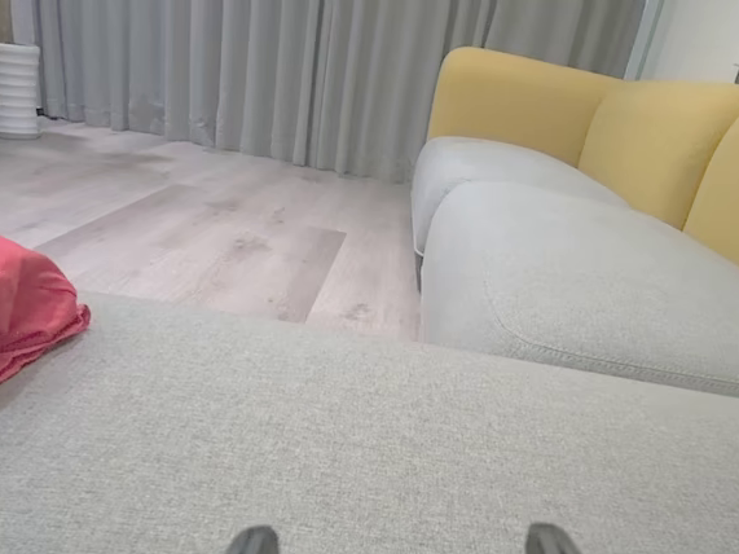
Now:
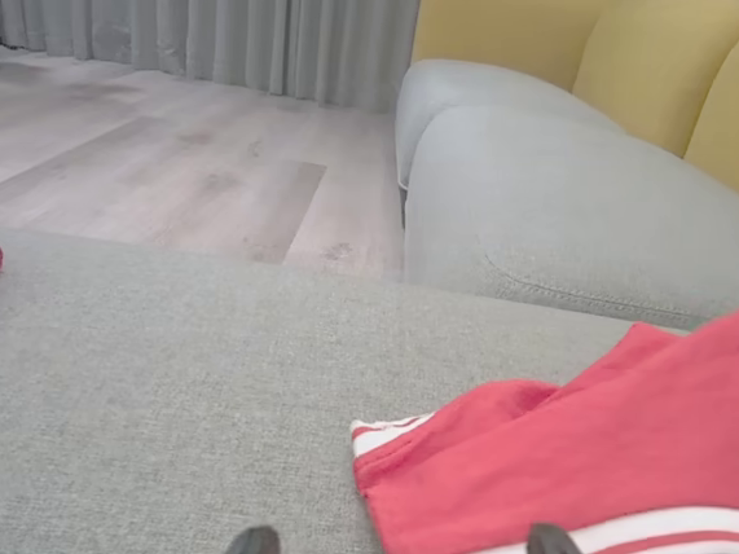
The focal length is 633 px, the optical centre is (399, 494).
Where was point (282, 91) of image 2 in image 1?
[305, 162]
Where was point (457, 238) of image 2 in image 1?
[472, 303]
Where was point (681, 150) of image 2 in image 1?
[680, 224]
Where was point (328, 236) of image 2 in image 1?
[347, 297]
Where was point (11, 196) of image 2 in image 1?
[53, 255]
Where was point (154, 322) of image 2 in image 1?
[222, 374]
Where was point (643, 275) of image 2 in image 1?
[643, 338]
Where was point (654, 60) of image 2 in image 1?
[655, 139]
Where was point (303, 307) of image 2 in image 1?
[345, 363]
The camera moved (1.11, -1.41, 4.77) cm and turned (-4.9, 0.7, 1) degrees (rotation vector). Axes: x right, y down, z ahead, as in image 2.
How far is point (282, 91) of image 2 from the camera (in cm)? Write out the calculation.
In image 1: (305, 162)
Lens distortion: small
Corrected for the turn = (305, 162) rotated by (4.9, -0.7, -1) degrees = (286, 91)
Disparity in x = 286 - 282 = 4 px, too small to triangulate
Estimated depth ≈ 320.7 cm
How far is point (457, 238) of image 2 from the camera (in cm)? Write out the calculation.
In image 1: (472, 303)
Lens distortion: small
Corrected for the turn = (472, 303) rotated by (4.9, -0.7, -1) degrees = (462, 241)
Disparity in x = 462 - 457 = 5 px, too small to triangulate
Estimated depth ≈ 71.1 cm
